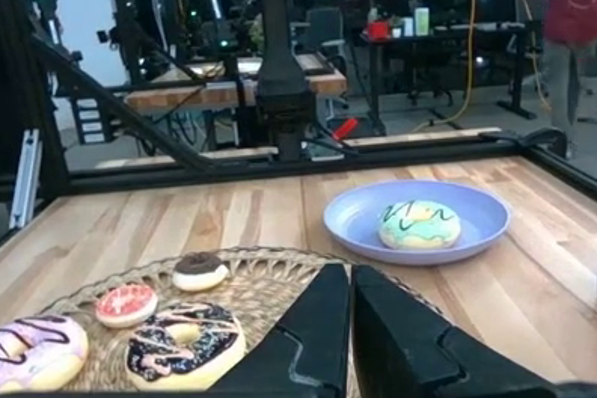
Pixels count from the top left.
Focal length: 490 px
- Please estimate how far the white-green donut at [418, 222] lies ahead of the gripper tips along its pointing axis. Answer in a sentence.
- The white-green donut at [418, 222] lies ahead of the gripper tips, along the gripper axis, by 35.9 cm.
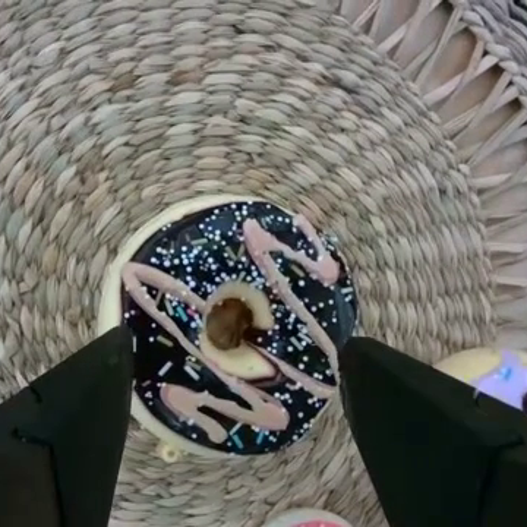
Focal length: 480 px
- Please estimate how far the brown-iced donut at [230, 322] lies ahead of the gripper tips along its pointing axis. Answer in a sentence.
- The brown-iced donut at [230, 322] lies ahead of the gripper tips, along the gripper axis, by 4.2 cm.
